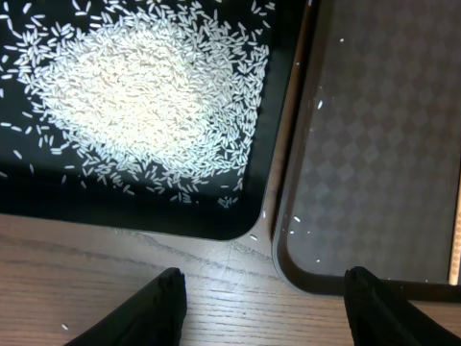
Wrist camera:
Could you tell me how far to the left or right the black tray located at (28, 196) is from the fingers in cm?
left by 15.9
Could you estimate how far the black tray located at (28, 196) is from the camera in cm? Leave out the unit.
21.0
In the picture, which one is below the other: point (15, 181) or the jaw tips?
the jaw tips
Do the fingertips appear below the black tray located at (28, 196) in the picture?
yes
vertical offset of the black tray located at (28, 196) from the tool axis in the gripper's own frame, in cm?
down by 3.4
